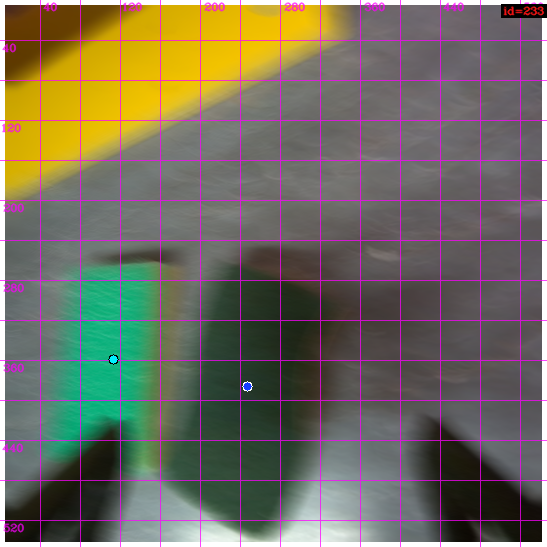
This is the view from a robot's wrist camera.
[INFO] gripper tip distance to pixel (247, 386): 56 millimeters
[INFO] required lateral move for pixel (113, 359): Left
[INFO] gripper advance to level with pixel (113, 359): 79 millimeters
